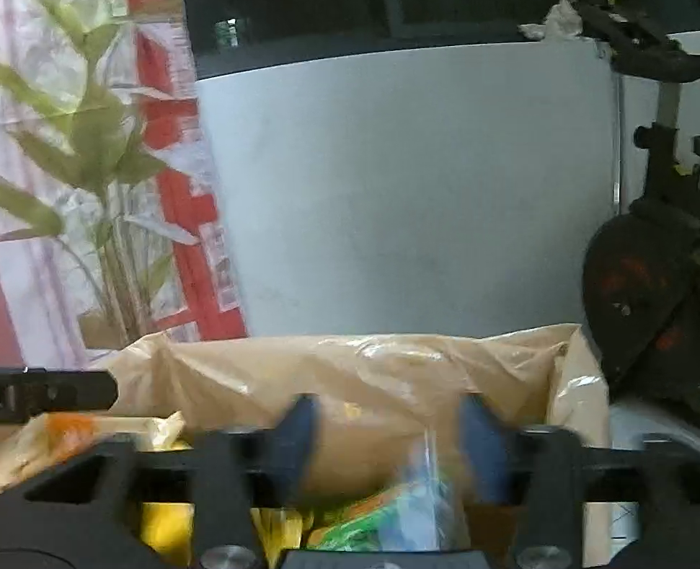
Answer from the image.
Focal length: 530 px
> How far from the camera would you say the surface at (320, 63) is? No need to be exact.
1.1 m
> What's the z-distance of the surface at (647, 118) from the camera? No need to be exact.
1.3 m
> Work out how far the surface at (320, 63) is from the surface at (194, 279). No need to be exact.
0.6 m
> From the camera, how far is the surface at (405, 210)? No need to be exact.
1.2 m
